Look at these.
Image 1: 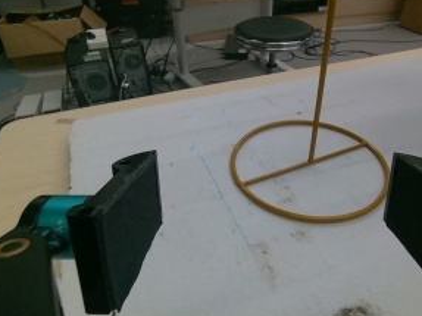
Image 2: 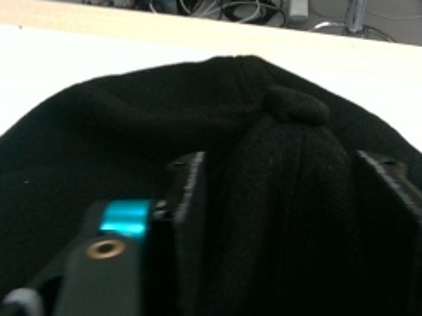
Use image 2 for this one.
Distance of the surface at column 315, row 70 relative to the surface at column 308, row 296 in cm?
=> The real-world distance between the surface at column 308, row 296 and the surface at column 315, row 70 is approximately 20.0 centimeters.
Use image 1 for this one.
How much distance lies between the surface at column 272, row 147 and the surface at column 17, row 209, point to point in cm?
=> The distance of the surface at column 272, row 147 from the surface at column 17, row 209 is about 26.7 centimeters.
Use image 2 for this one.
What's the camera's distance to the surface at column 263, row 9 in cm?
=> Along the camera's viewing axis, the surface at column 263, row 9 is 152.2 centimeters out.
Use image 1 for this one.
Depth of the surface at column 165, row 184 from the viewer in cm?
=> The camera sees the surface at column 165, row 184 at a depth of 32.0 centimeters.
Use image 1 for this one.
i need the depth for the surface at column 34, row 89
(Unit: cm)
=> The surface at column 34, row 89 lies at roughly 209.6 centimeters from the camera.
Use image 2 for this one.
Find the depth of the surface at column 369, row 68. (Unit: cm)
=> The camera sees the surface at column 369, row 68 at a depth of 26.2 centimeters.
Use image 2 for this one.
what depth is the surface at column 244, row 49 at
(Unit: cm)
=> The surface at column 244, row 49 has a depth from the camera of 28.6 centimeters.
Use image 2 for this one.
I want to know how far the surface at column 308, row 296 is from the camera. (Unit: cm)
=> Relative to the camera, the surface at column 308, row 296 sits at a depth of 9.3 centimeters.
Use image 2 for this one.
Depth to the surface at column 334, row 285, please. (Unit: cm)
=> The distance between the lens and the surface at column 334, row 285 is 9.2 centimeters.
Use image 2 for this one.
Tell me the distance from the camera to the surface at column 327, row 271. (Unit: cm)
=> Relative to the camera, the surface at column 327, row 271 sits at a depth of 9.3 centimeters.
